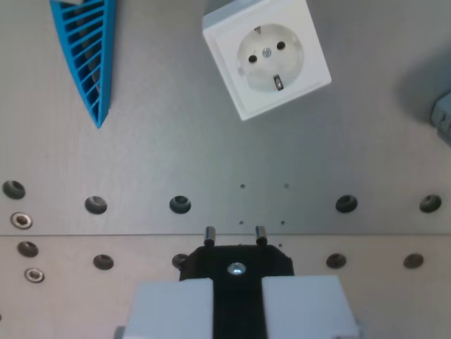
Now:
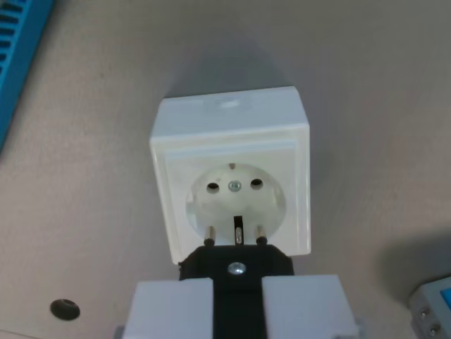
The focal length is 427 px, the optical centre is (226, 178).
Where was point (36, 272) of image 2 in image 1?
[154, 178]
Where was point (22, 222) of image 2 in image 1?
[135, 141]
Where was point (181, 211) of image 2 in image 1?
[236, 75]
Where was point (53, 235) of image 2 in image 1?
[158, 145]
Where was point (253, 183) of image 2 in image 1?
[278, 46]
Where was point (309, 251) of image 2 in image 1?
[330, 80]
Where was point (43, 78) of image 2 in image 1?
[123, 29]
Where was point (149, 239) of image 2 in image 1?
[222, 128]
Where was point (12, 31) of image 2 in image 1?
out of view
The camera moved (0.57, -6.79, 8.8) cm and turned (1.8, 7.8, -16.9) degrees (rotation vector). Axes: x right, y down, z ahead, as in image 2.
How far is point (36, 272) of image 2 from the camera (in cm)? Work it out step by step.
Same point in image 1: (154, 178)
Lens distortion: small
Without the rotation = (154, 178) rotated by (-1.8, -7.8, 16.9) degrees = (95, 161)
Parallax in y = 161 - 272 = -111 px
Pixels from centre = 161 - 178 = -17 px
Depth = (focal length × move down - pixels from centre × move ahead) / parallax = (427 × (-6.79) - (-17) × 8.8) / (-111) = (-2899.33 - (-149.6)) / (-111) = -2749.73 / (-111) = 24.8 cm
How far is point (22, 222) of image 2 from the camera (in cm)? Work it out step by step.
Same point in image 1: (135, 141)
Lens distortion: small
Without the rotation = (135, 141) rotated by (-1.8, -7.8, 16.9) degrees = (87, 119)
Parallax in y = 119 - 222 = -103 px
Pixels from centre = 119 - 178 = -59 px
Depth = (focal length × move down - pixels from centre × move ahead) / parallax = (427 × (-6.79) - (-59) × 8.8) / (-103) = (-2899.33 - (-519.2)) / (-103) = -2380.13 / (-103) = 23.1 cm
